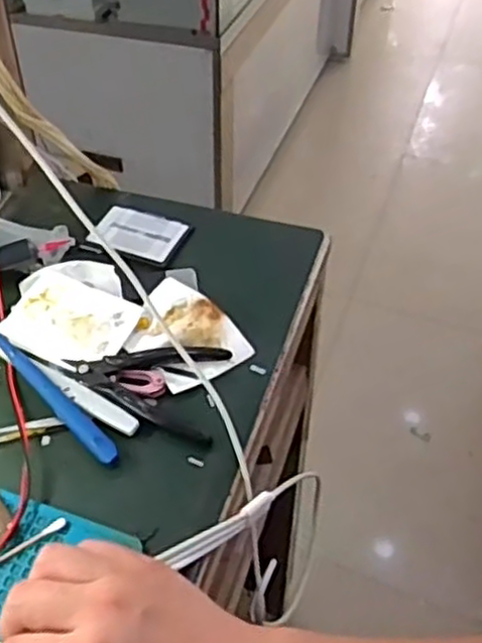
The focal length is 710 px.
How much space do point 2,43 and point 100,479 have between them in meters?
0.385

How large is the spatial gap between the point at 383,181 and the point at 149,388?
5.415 feet

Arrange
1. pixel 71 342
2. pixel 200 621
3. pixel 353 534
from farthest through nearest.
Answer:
pixel 353 534, pixel 71 342, pixel 200 621

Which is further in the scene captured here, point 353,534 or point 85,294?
point 353,534

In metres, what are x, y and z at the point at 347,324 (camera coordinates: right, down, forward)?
(0.218, -0.002, 1.589)

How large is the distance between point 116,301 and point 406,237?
1532 mm

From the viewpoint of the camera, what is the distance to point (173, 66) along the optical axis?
128.0cm

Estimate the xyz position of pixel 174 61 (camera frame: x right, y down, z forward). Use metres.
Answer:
(-0.123, -0.482, 1.273)

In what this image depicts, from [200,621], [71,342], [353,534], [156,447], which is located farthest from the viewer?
[353,534]

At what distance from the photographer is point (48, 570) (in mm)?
378

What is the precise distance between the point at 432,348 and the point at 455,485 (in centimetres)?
29.2

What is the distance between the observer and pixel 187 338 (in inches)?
21.45

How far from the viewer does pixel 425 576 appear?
4.350 ft

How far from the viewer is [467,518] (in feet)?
4.462

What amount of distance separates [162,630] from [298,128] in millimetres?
2294

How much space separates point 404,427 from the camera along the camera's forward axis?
144.6 cm

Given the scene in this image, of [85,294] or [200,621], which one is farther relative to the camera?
[85,294]

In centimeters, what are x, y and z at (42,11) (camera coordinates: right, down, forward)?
(-37.7, -59.1, 126.5)

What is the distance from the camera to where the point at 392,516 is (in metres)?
1.386

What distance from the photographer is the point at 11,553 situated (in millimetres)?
442

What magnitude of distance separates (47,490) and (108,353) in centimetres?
11.5

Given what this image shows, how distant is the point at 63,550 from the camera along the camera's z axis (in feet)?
1.271
